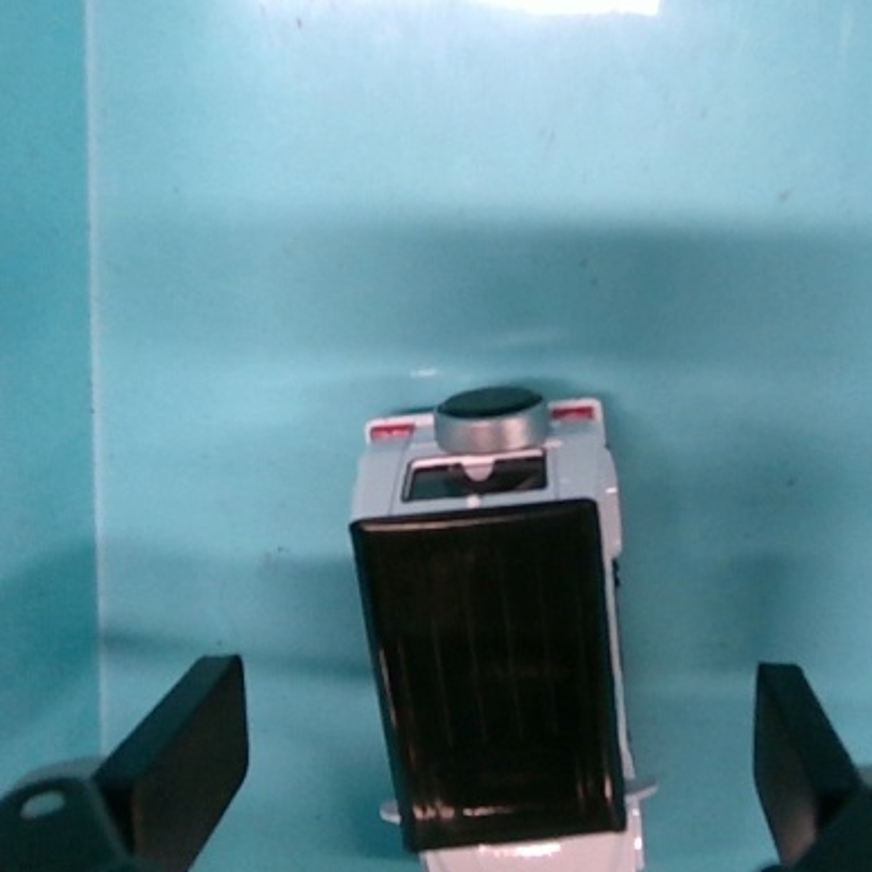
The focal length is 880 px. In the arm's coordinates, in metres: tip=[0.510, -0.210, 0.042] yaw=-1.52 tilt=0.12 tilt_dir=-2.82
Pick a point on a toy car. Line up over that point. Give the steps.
Toy car: pixel (486, 498)
Going straight down, the gripper lands at: (508, 685)
Error right in the image ~ -0.002 m
Error up in the image ~ 0.038 m
Image right, in the arm's axes = (cos(yaw), sin(yaw)) = (cos(-1.52), sin(-1.52)) = (0.051, -0.999)
Image up, in the arm's axes = (-sin(yaw), cos(yaw)) = (0.999, 0.051)
Move = error right * image right + error up * image up = -0.002 * (0.051, -0.999) + 0.038 * (0.999, 0.051) = (0.038, 0.004) m
New position = tip + move = (0.510, -0.210) + (0.038, 0.004) = (0.548, -0.206) m
Length of the move = sqrt(0.038**2 + 0.004**2) = 0.038 m
Lined up before the move (within 0.02 m)? 0.038 >= 0.02, so no
